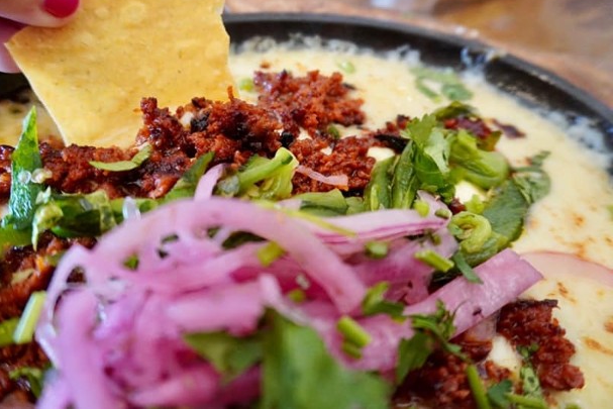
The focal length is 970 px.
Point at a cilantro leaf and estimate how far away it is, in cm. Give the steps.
Pixel: (426, 340)
Endpoints: (396, 382), (451, 313)
Size in pixels = sqrt((451 - 396)^2 + (382 - 313)^2) = 88 px
Physical size: about 1.8 cm
Depth = focal length * physical size / size in pixels = 970 * 1.8 / 88 = 19.8 cm
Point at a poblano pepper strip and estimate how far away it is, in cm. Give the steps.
Pixel: (24, 176)
Endpoints: (19, 228), (32, 107)
Size in pixels = sqrt((32 - 19)^2 + (228 - 107)^2) = 122 px
Physical size: about 2.8 cm
Depth = focal length * physical size / size in pixels = 970 * 2.8 / 122 = 22.3 cm
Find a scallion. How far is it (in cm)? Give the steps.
Pixel: (29, 318)
Endpoints: (18, 343), (40, 291)
Size in pixels = sqrt((40 - 18)^2 + (343 - 291)^2) = 56 px
Physical size: about 1.1 cm
Depth = focal length * physical size / size in pixels = 970 * 1.1 / 56 = 19.1 cm
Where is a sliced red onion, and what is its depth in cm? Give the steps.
Pixel: (236, 221)
Endpoints: (113, 229), (362, 284)
Size in pixels = sqrt((362 - 113)^2 + (284 - 229)^2) = 255 px
Physical size: about 4.8 cm
Depth = focal length * physical size / size in pixels = 970 * 4.8 / 255 = 18.3 cm
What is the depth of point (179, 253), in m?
0.180
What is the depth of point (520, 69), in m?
0.309
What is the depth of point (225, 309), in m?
0.170
